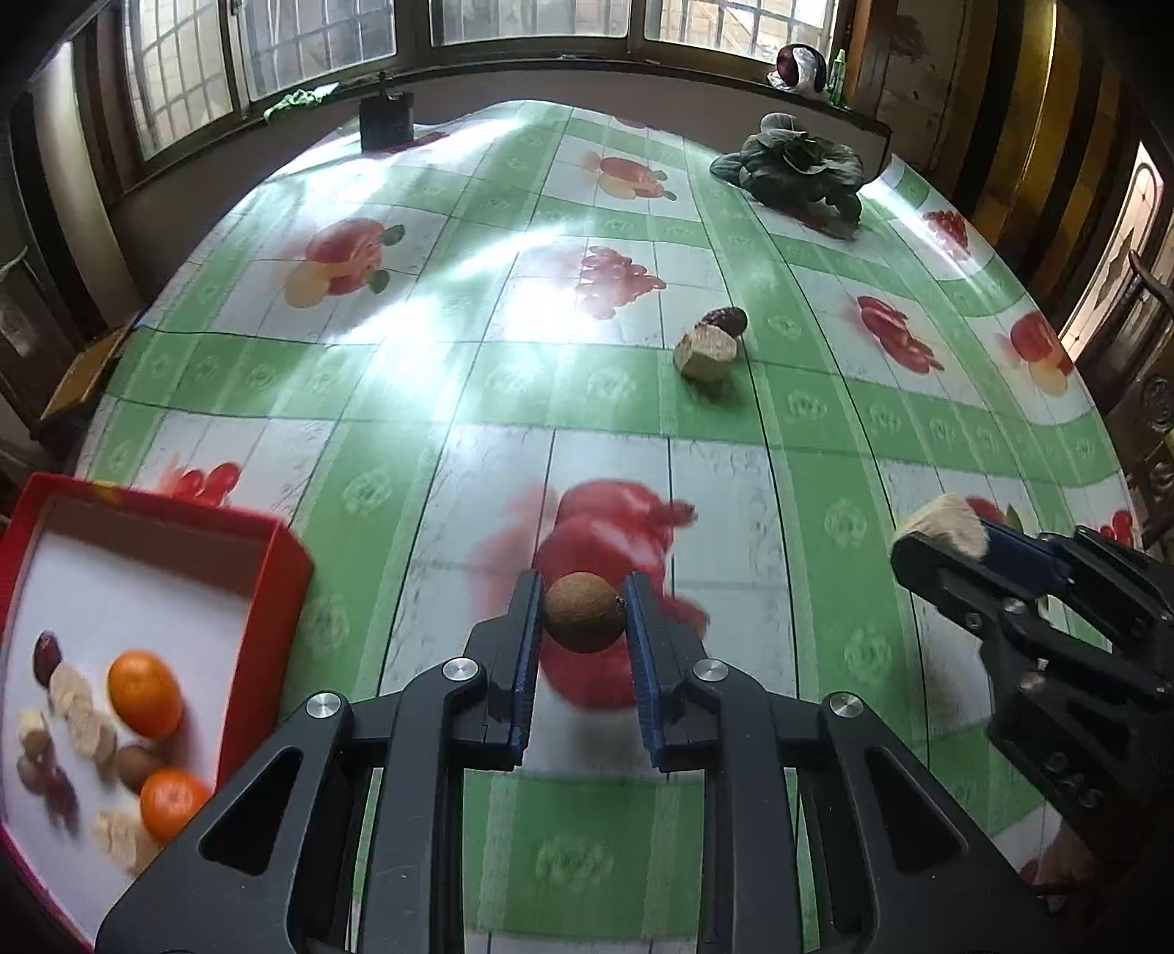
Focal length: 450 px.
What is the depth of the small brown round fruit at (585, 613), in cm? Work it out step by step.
Real size ≈ 2.1 cm
Edge pixels: (585, 572), (585, 653)
Apparent size = 653 - 572 = 81 px
Distance from the camera = focal length * real size / apparent size = 450 * 2.1 / 81 = 11.7 cm
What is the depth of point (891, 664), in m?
0.135
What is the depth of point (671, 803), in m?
0.111
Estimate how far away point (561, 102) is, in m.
0.878
